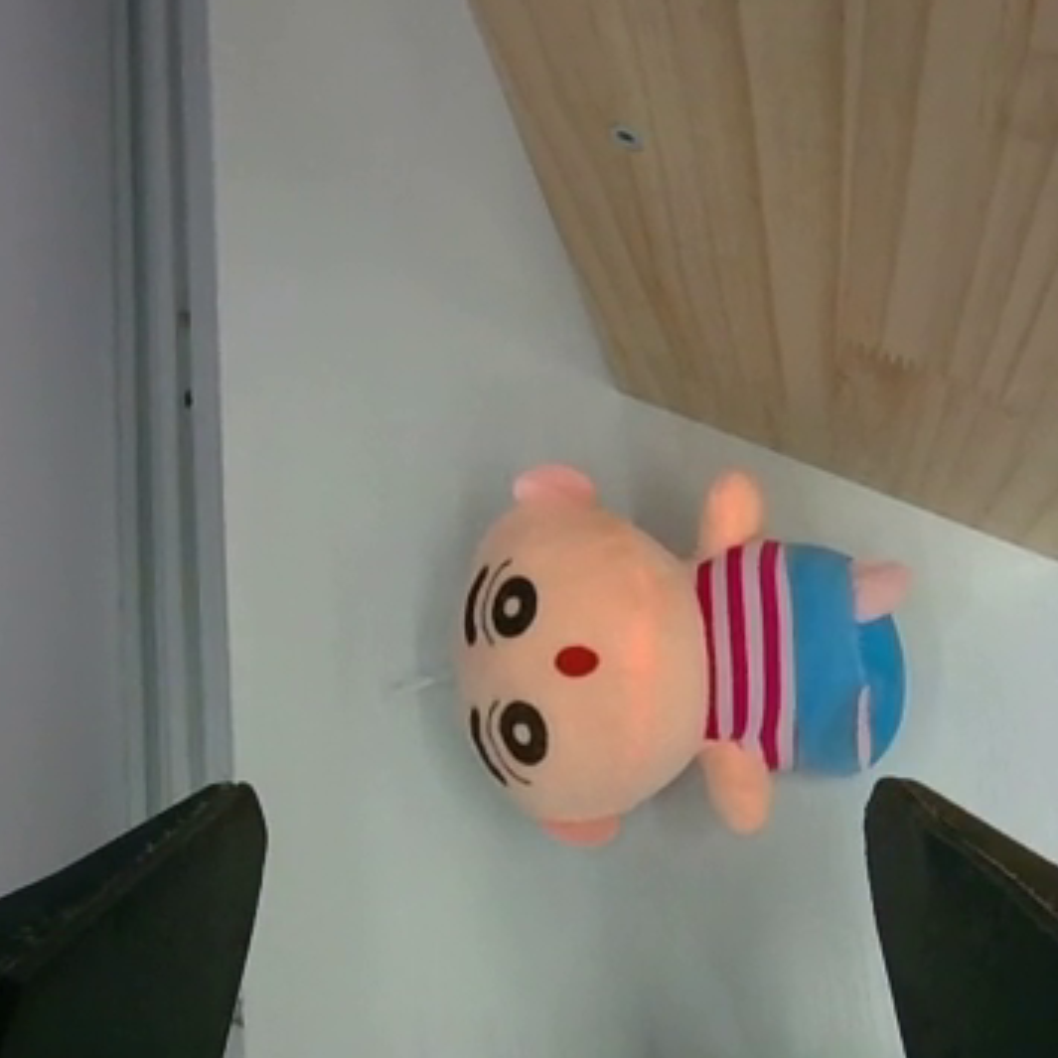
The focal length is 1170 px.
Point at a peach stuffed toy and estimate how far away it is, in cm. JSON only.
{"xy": [618, 660], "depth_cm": 40.3}
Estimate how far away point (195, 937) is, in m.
0.12
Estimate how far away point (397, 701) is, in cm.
51.3
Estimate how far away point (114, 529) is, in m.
0.58
